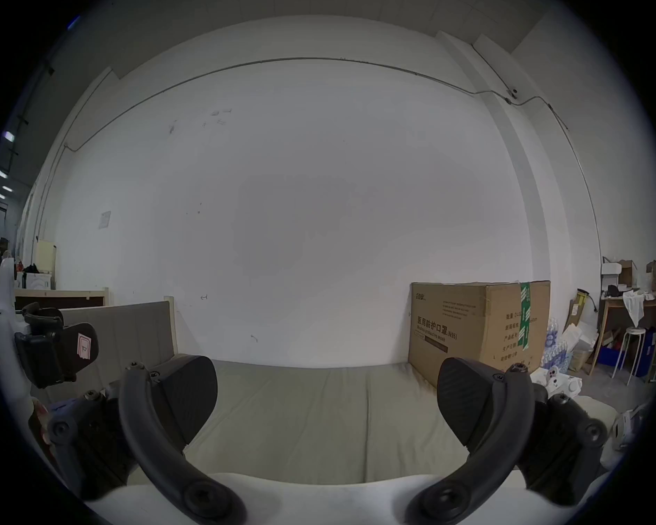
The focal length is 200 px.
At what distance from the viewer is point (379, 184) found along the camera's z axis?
1.140m

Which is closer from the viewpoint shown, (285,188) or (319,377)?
(319,377)

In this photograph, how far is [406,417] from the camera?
533 mm

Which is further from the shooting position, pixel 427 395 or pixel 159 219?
pixel 159 219

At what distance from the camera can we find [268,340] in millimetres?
1038

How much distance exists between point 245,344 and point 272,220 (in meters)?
0.741

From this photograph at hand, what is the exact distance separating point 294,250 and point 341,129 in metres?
0.901

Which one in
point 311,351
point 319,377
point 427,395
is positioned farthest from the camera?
point 311,351

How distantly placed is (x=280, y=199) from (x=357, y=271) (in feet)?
2.007

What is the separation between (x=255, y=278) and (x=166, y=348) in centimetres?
75.4

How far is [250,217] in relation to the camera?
109.5 cm

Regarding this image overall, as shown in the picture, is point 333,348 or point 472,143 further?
point 472,143

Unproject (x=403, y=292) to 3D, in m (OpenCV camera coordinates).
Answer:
(0.443, 0.175, 1.094)

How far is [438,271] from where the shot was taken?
3.643 feet

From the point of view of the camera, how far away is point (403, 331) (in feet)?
3.529

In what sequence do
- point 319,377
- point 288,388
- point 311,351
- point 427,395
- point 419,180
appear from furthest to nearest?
1. point 419,180
2. point 311,351
3. point 319,377
4. point 288,388
5. point 427,395

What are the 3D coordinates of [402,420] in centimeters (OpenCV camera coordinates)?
(26.4, 55.9, 51.7)

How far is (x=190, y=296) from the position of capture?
1.038 m

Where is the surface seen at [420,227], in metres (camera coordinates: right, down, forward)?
(0.574, -0.221, 1.126)

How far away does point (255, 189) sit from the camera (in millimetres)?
1112

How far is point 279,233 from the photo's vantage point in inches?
43.02

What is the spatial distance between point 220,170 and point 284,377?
4.378 ft

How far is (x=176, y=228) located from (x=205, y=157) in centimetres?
55.4
